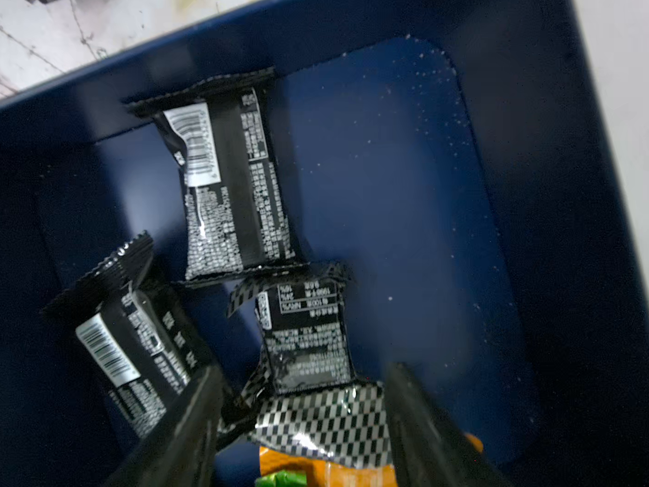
Along the tool's pointing axis, how far past the tip is the barcoded packet seen at column 229, row 183 (centimeters)? Number only.

4.1

Approach-axis distance from fingertips to the checkered packet seen at column 322, row 416, please. In centimeters, please. Number only.

1.1

hmm, the barcoded packet seen at column 229, row 183... left of my hand or right?

left

